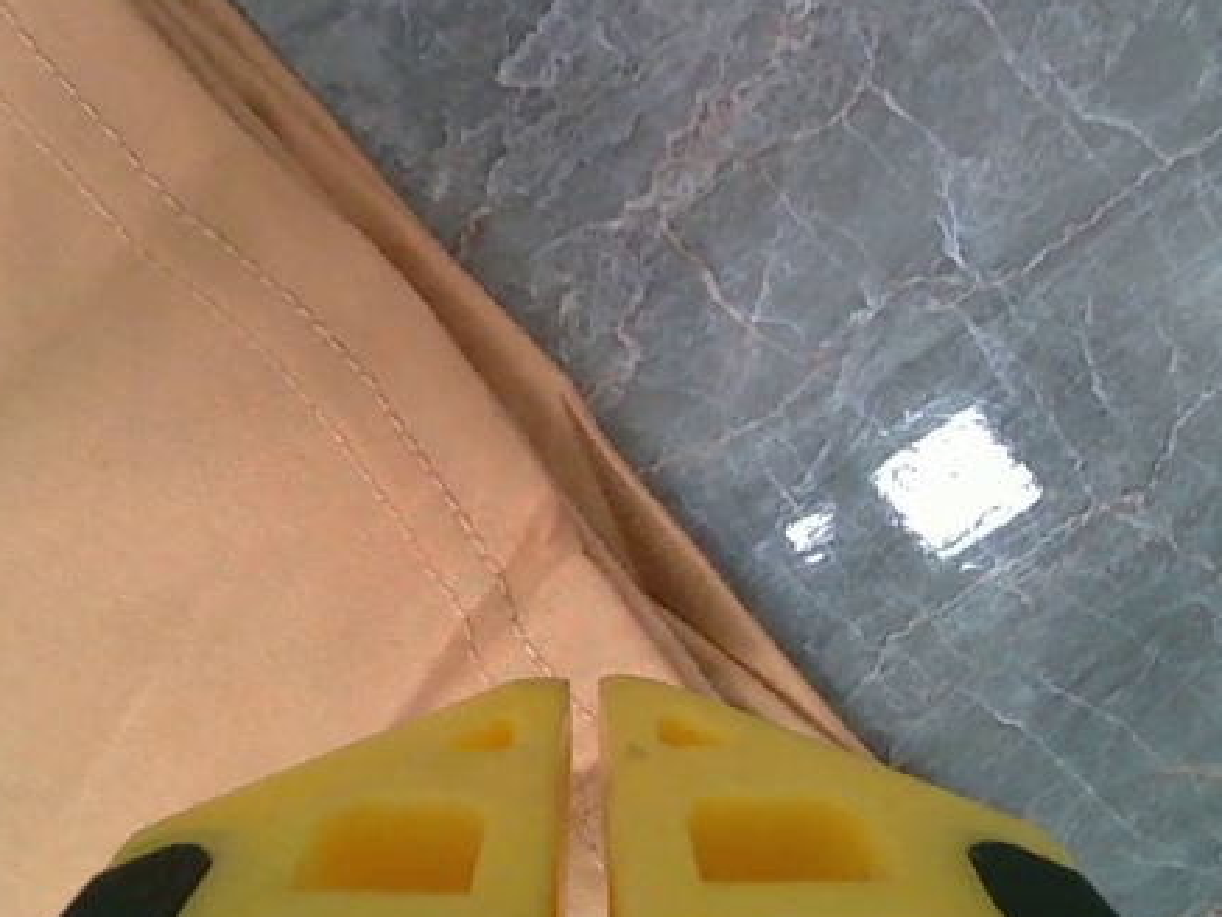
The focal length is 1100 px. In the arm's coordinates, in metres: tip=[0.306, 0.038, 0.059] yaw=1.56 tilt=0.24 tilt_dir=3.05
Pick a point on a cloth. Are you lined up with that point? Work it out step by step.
Cloth: pixel (121, 473)
Spot straight below the gripper: (582, 576)
Gap right in the image ~ -0.054 m
Gap up in the image ~ 0.008 m
Image right, in the arm's axes = (cos(yaw), sin(yaw)) = (cos(1.56), sin(1.56)) = (0.011, 1.000)
Image up, in the arm's axes = (-sin(yaw), cos(yaw)) = (-1.000, 0.011)
Move = gap right * image right + gap up * image up = -0.054 * (0.011, 1.000) + 0.008 * (-1.000, 0.011) = (-0.009, -0.054) m
Target = tip + move = (0.306, 0.038) + (-0.009, -0.054) = (0.297, -0.016) m
Distance to move = sqrt((-0.009)**2 + (-0.054)**2) = 0.055 m
Lined up (within 0.02 m)? 0.055 >= 0.02, so no
